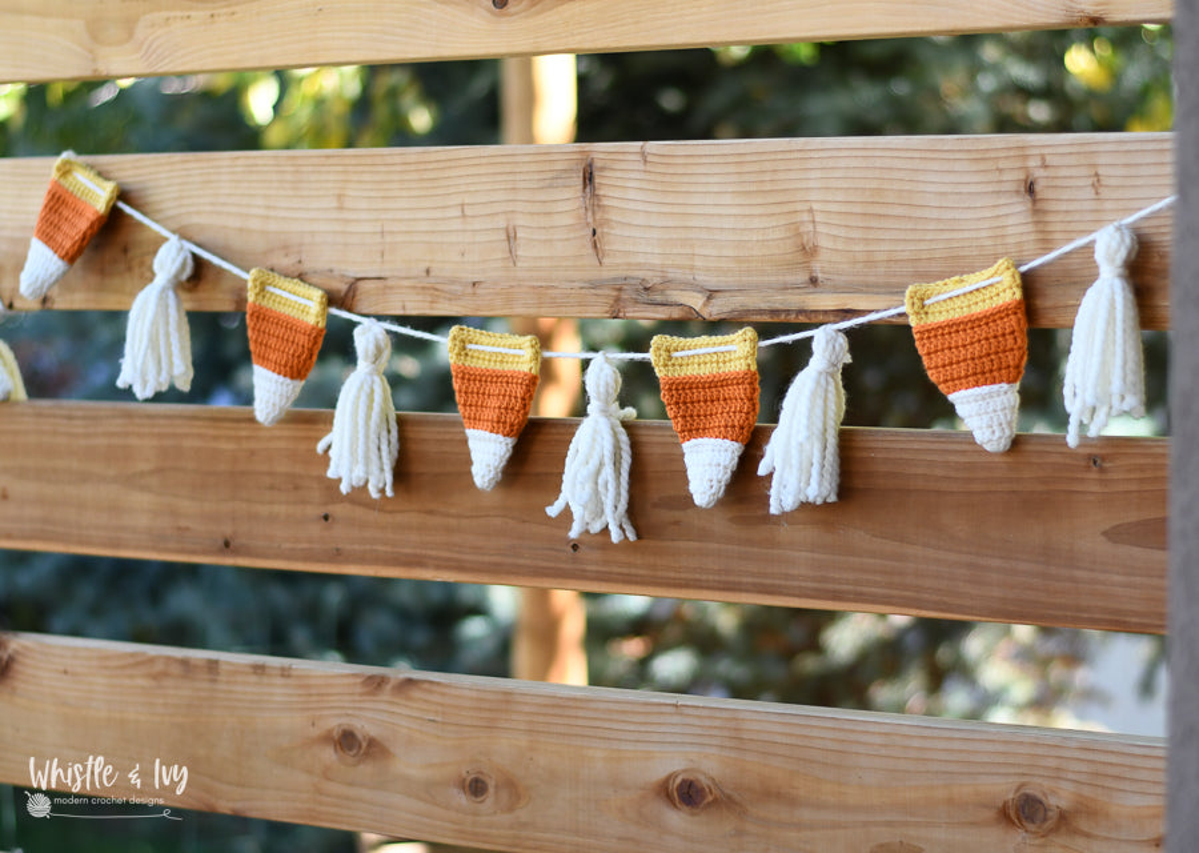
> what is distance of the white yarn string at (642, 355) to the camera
1177 mm
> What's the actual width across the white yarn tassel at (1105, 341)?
42 mm
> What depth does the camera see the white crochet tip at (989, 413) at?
1144 mm
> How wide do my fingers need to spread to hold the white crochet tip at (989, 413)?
45 mm
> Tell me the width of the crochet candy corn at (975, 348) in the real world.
71 mm
